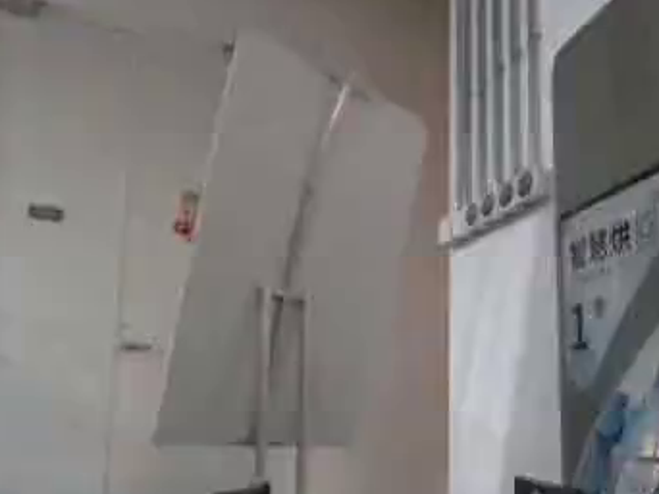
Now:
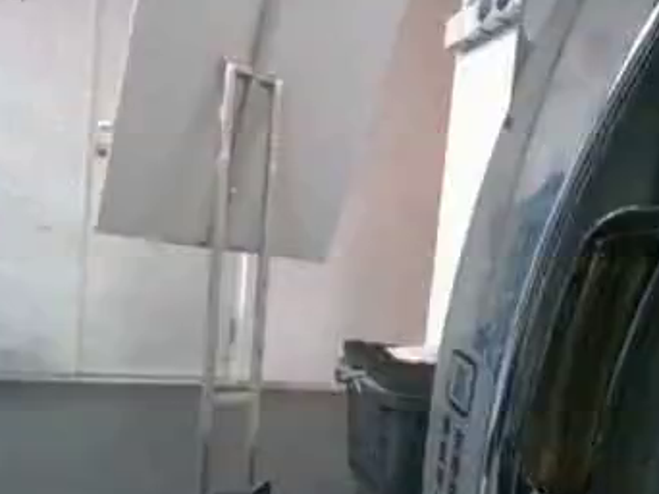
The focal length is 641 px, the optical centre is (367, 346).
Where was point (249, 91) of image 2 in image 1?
[283, 310]
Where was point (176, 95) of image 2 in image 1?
[223, 320]
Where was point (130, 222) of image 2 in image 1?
[182, 433]
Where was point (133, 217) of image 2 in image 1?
[185, 427]
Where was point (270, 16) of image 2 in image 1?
[299, 247]
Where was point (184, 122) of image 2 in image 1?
[229, 341]
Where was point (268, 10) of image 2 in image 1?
[298, 243]
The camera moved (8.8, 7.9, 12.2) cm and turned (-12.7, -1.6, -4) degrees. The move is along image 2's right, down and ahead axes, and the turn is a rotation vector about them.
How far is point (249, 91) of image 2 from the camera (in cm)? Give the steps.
In image 1: (283, 310)
Lens distortion: small
Without the rotation = (283, 310) rotated by (12.7, 1.6, 4) degrees = (306, 158)
Parallax in y = 158 - 91 = 67 px
Pixels from centre = 158 - 346 = -188 px
Depth = (focal length · move down - pixels from centre · move ahead) / parallax = (641 · 7.9 - (-188) · 12.2) / 67 = (5063.9 - (-2293.6)) / 67 = 7357.5 / 67 = 109.8 cm
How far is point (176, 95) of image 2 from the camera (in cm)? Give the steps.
In image 1: (223, 320)
Lens distortion: small
Without the rotation = (223, 320) rotated by (12.7, 1.6, 4) degrees = (244, 165)
Parallax in y = 165 - 95 = 70 px
Pixels from centre = 165 - 346 = -181 px
Depth = (focal length · move down - pixels from centre · move ahead) / parallax = (641 · 7.9 - (-181) · 12.2) / 70 = (5063.9 - (-2208.2)) / 70 = 7272.1 / 70 = 103.9 cm
